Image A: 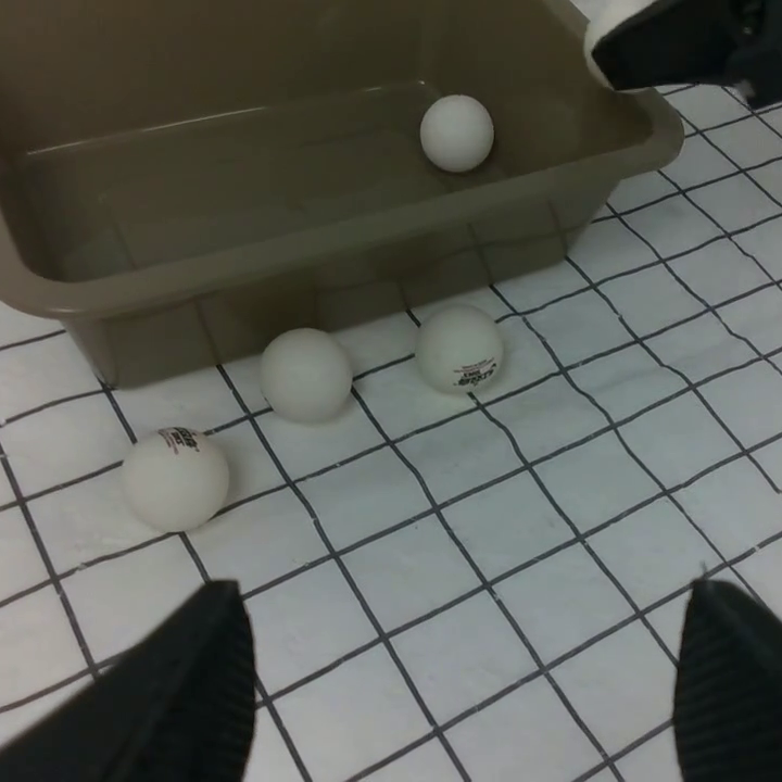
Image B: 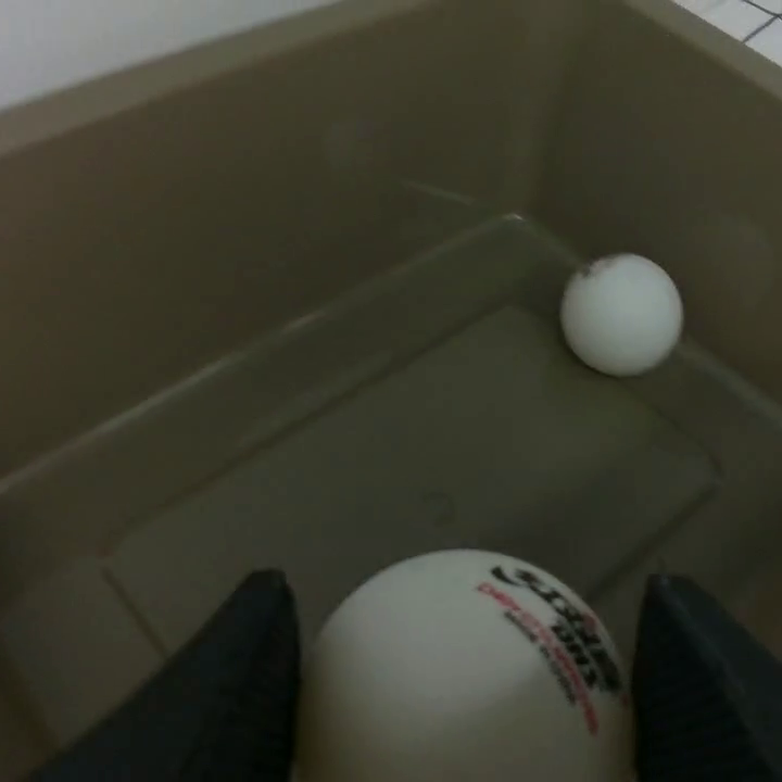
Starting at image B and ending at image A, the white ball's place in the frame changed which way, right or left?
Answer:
left
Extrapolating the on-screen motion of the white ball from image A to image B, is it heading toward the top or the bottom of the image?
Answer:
the top
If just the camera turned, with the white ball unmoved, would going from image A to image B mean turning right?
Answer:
no
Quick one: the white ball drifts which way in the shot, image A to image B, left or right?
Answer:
right
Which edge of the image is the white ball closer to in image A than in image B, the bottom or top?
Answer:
bottom
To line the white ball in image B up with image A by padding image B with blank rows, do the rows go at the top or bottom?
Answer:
top
